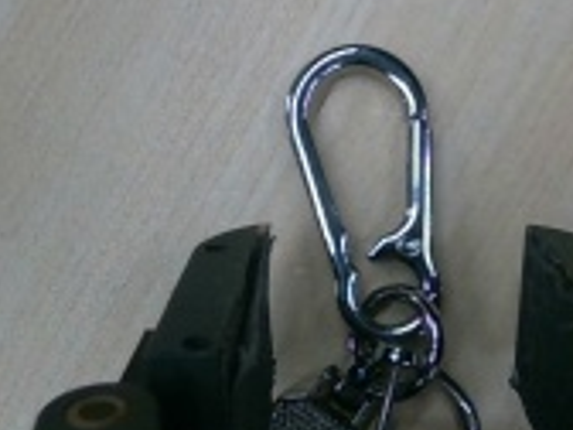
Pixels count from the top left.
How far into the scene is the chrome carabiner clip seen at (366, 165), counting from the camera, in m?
It's roughly 0.121 m from the lens.

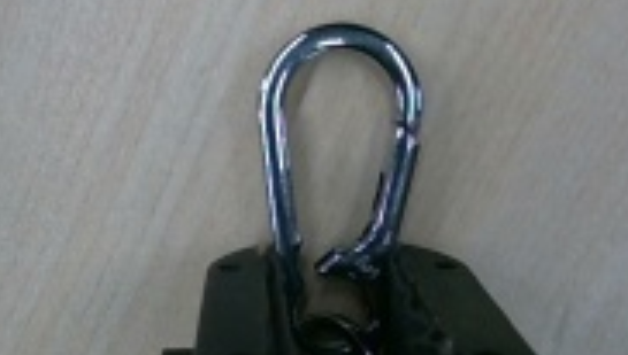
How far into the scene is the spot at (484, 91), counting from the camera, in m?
It's roughly 0.107 m from the lens.

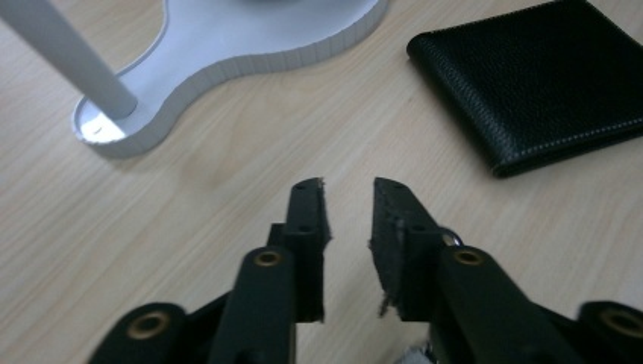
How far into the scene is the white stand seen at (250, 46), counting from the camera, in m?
It's roughly 0.212 m from the lens.

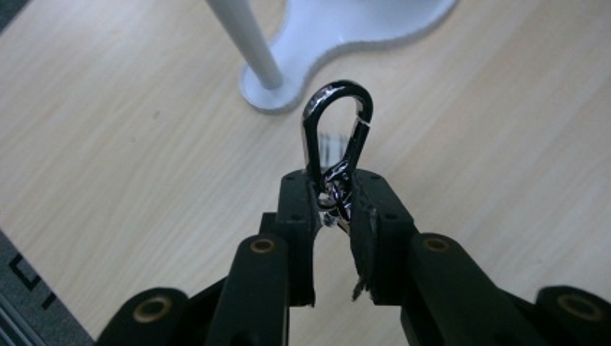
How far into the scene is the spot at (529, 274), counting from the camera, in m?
It's roughly 0.247 m from the lens.

